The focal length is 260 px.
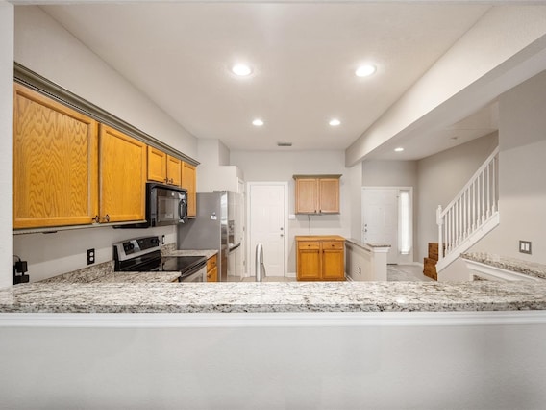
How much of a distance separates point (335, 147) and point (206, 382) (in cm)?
495

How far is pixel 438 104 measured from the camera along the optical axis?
2.04 metres

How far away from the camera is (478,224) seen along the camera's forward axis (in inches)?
133

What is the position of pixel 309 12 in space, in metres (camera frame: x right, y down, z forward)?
(0.23, -1.20, 1.62)

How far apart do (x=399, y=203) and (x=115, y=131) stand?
628 cm

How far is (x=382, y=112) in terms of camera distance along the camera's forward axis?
3.25 metres

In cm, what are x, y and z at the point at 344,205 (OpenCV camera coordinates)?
(156, 1, 555)

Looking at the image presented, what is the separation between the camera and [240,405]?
97 centimetres

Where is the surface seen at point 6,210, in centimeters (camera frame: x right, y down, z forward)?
(-113, 2, 116)

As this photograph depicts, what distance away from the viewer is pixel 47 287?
114 cm

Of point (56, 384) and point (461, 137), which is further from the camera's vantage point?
point (461, 137)

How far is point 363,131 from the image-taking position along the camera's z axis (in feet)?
13.6

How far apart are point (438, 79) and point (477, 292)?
71.3 inches

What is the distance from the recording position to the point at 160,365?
981mm

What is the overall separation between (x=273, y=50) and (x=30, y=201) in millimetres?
1822

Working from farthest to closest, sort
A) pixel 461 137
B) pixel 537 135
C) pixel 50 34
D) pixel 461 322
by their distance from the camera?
pixel 461 137, pixel 537 135, pixel 50 34, pixel 461 322

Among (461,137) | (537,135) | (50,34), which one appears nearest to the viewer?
(50,34)

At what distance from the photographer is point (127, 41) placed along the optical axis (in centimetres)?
197

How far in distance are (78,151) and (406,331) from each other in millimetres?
2066

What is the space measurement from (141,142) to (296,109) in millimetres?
1776

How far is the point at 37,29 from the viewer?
165 centimetres

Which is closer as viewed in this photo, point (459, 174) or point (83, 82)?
point (83, 82)

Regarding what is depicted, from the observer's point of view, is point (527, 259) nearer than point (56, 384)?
No
